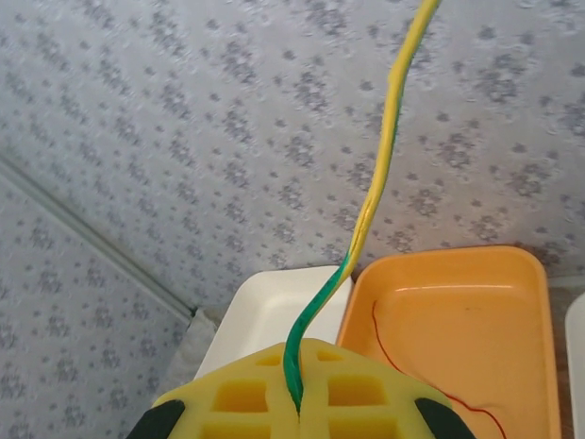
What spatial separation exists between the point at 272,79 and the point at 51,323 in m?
0.638

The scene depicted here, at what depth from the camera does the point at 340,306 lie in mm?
640

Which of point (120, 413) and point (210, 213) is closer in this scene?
point (210, 213)

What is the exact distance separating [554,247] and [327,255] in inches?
12.41

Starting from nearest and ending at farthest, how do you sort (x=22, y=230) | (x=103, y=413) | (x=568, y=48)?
(x=568, y=48), (x=22, y=230), (x=103, y=413)

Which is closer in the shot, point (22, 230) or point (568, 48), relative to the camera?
point (568, 48)

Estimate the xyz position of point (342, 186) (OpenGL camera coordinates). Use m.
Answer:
(0.068, 0.044, -0.494)

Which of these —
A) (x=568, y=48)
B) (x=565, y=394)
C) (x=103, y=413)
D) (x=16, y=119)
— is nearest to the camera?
(x=568, y=48)

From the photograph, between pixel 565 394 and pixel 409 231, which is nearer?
pixel 565 394

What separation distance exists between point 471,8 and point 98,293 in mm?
812

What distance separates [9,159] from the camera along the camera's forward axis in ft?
2.255

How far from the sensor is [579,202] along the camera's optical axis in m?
0.406

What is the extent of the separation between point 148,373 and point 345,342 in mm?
551

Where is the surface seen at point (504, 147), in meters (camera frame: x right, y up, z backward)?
(0.224, 0.076, -0.386)

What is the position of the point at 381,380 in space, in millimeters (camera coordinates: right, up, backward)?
(17, -30, -69)

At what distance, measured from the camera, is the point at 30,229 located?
704mm

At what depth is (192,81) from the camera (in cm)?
44.4

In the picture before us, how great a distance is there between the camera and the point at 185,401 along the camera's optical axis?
0.064 metres

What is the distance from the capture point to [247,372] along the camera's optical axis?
0.242ft

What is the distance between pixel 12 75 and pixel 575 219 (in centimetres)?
76.9

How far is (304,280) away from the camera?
0.671 m

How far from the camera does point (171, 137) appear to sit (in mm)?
524

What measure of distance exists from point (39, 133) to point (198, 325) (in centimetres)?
50.0
